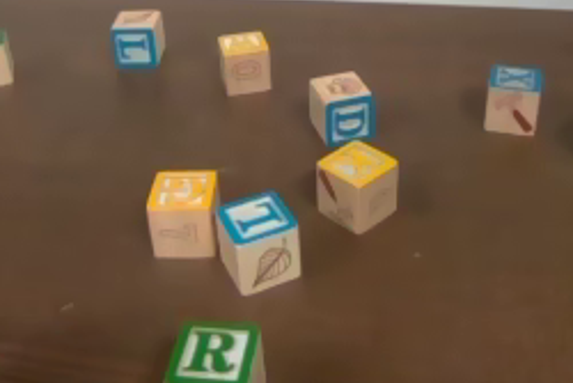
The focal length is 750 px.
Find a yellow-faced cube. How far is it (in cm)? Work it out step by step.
Location: (184, 189)
Edges: (182, 173), (182, 258)
Size in pixels = 258 - 173 = 85 px
Actual size ≈ 4.1 cm
Distance from the camera = focal length · actual size / size in pixels = 750 · 4.1 / 85 = 36.2 cm
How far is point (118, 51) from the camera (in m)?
0.53
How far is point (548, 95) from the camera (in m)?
0.49
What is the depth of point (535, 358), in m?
0.30
